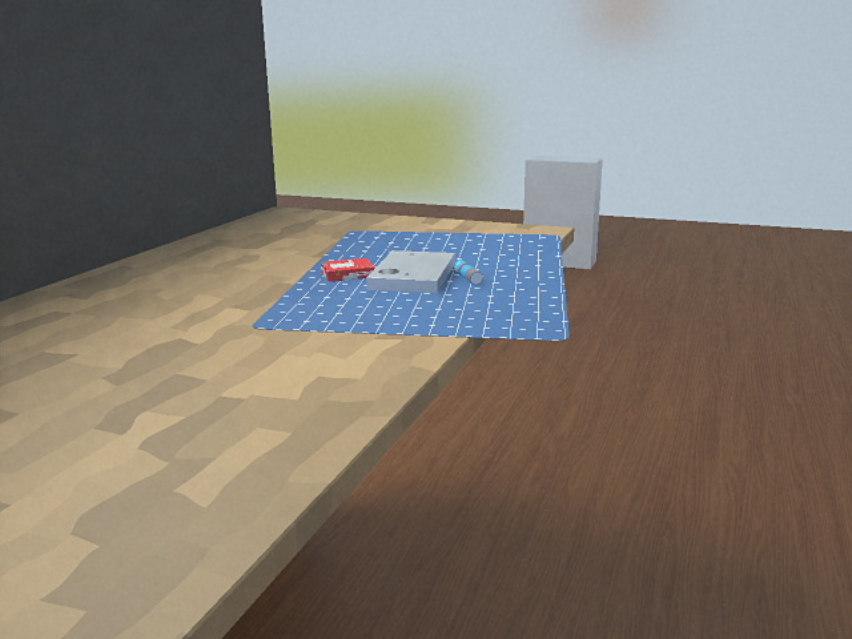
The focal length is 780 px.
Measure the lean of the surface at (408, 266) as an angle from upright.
90 degrees
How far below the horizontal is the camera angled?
19 degrees
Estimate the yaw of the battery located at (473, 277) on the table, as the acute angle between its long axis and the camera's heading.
18 degrees
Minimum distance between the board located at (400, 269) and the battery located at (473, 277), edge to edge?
0.8cm
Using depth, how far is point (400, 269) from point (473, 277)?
11.2cm
